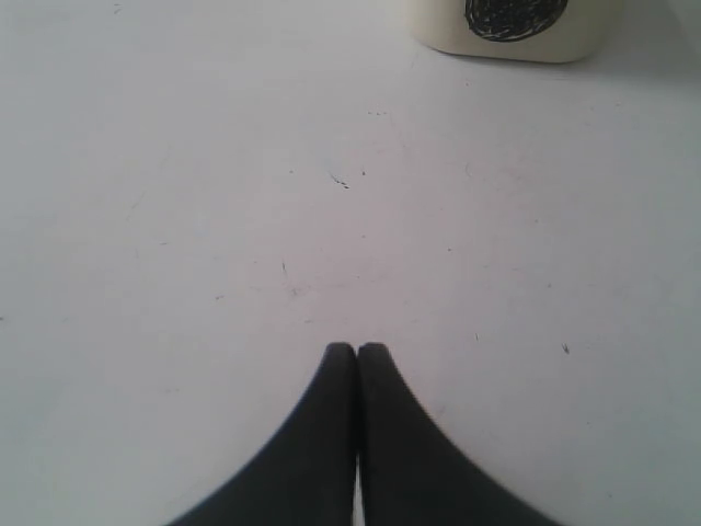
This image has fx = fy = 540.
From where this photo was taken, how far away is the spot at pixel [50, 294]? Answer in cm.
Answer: 25.1 centimetres
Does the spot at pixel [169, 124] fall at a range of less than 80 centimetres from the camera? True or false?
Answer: true
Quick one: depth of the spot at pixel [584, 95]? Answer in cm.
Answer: 38.5 centimetres
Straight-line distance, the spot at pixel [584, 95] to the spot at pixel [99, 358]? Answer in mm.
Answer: 348 millimetres
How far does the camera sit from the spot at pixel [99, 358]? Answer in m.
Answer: 0.232 metres
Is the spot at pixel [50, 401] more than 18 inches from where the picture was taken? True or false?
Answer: false
